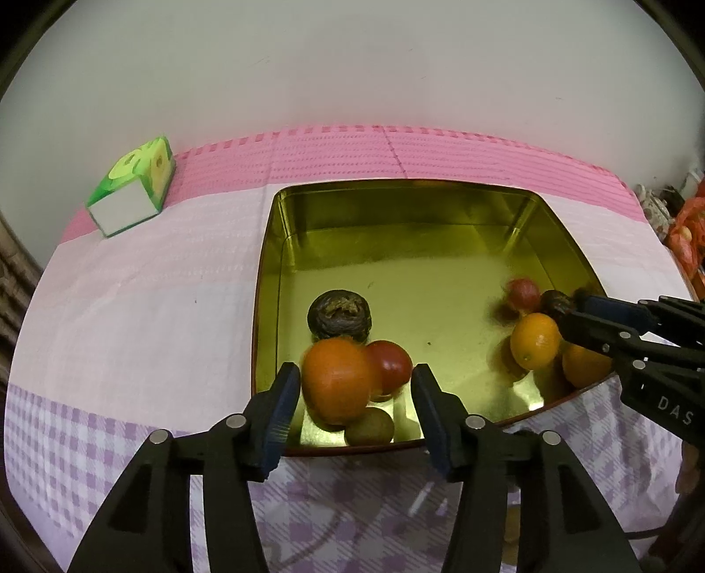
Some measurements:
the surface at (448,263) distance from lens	21.1 centimetres
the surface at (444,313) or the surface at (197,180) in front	The surface at (444,313)
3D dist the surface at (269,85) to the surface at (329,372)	39.7 centimetres
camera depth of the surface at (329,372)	11.6 centimetres
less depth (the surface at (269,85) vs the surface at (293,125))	The surface at (269,85)
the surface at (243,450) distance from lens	6.4 centimetres
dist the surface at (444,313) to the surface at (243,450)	15.7 centimetres
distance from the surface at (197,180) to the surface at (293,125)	16.8 centimetres
